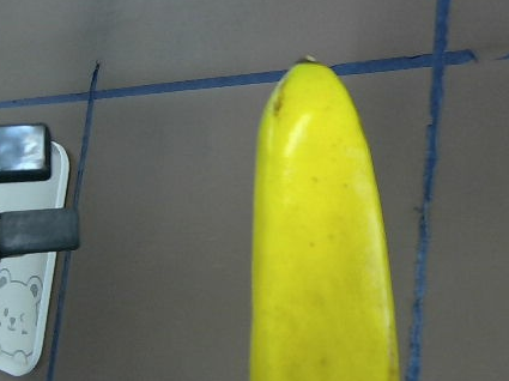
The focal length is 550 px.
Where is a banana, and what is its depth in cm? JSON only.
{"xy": [323, 337], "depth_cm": 12.8}
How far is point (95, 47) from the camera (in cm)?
64.3
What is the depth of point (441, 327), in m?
0.372
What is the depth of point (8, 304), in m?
0.665
